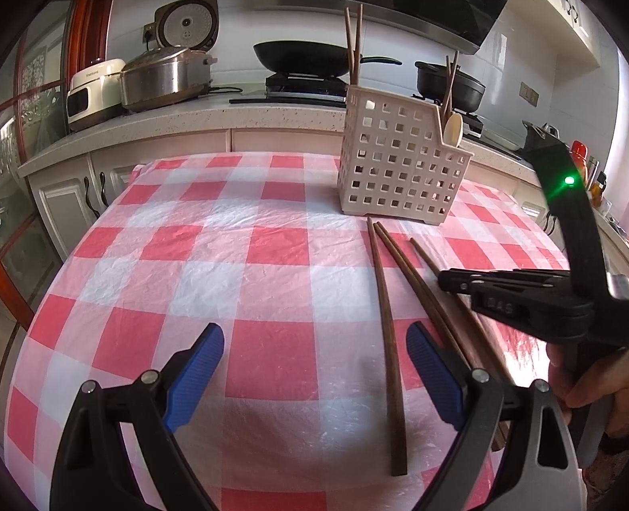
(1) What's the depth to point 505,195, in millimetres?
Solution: 473 mm
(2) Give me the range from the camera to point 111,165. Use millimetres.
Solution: 401 mm
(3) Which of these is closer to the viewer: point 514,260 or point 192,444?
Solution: Point 192,444
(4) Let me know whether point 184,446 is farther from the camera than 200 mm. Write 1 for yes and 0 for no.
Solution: 0
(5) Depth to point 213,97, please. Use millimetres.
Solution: 584 mm
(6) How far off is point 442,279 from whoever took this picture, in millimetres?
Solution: 201 mm
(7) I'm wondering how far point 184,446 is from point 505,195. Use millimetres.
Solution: 719 mm
